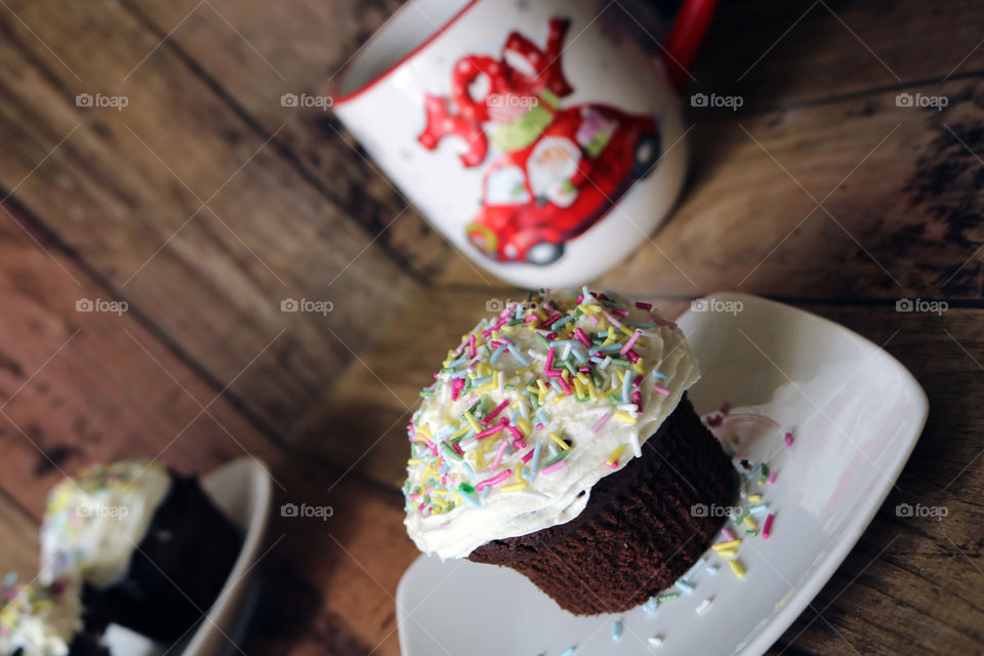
[INFO] Euclidean the white frosting @ (561, 420)–the brown cake base @ (630, 525): 3cm.
[INFO] the white frosting @ (561, 420) len: 7cm.
[INFO] the chocolate cupcake @ (567, 451) span across: 7cm.
[INFO] the brown cake base @ (630, 525) span across: 5cm.
